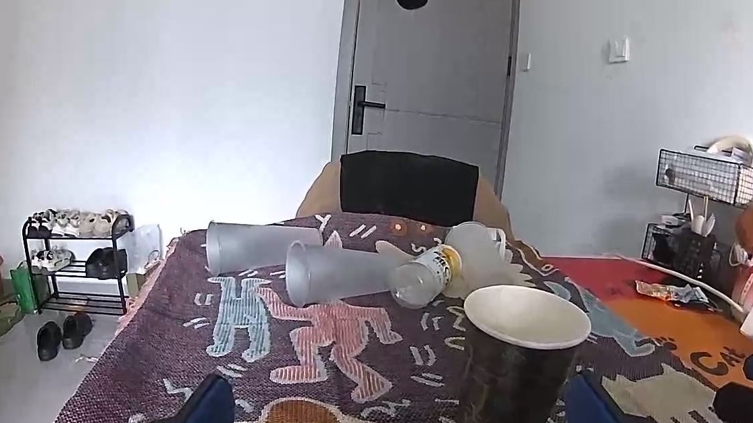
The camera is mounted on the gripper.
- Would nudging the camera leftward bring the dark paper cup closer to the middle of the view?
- no
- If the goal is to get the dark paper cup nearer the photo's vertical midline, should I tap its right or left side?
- right
